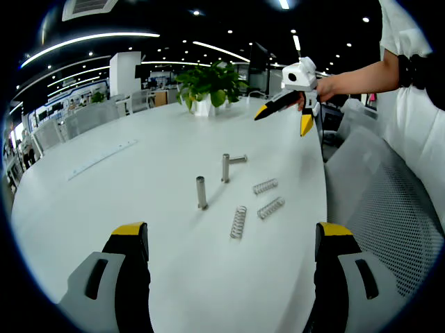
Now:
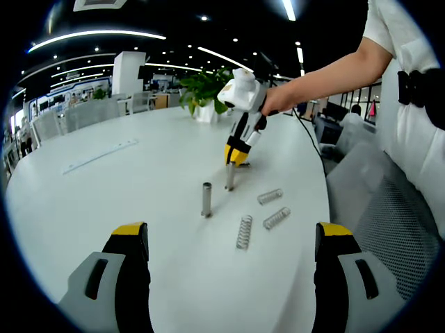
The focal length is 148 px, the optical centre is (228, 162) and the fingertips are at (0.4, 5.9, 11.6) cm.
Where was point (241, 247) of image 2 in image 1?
[234, 237]
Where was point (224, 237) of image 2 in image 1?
[220, 229]
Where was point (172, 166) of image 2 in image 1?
[171, 162]
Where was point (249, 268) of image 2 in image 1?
[243, 258]
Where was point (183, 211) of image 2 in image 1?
[181, 205]
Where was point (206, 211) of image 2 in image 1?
[203, 204]
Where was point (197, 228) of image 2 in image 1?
[194, 221]
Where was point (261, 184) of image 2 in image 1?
[257, 174]
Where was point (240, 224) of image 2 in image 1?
[235, 215]
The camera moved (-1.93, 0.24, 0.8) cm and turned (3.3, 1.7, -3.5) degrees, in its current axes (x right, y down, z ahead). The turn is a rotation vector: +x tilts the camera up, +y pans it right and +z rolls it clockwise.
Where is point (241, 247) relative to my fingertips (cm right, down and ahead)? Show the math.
In image 1: (234, 237)
Lens distortion: too large to triangulate
Depth ≈ 16.9 cm
Right of the camera ≈ 1.6 cm
Down from the camera ≈ 11.1 cm
Offset = (right, down, depth) - fingertips = (1.6, 11.1, 16.9) - (0.4, 5.9, 11.6) = (1.2, 5.2, 5.3) cm
If I closed now, would that point be between the fingertips? no
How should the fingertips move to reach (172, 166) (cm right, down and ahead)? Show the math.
In image 1: (171, 162)
Lens distortion: small
With the camera's turn undone = (171, 162) rotated by (-3.3, -1.7, 3.5) degrees = (166, 167)
Parallax in x = 166 - 172 = -6 px, too small to triangulate
Depth ≈ 32.9 cm
Right of the camera ≈ -13.1 cm
Down from the camera ≈ 0.8 cm
Offset = (right, down, depth) - fingertips = (-13.1, 0.8, 32.9) - (0.4, 5.9, 11.6) = (-13.5, -5.1, 21.3) cm
If I closed now, would that point be between the fingertips? no
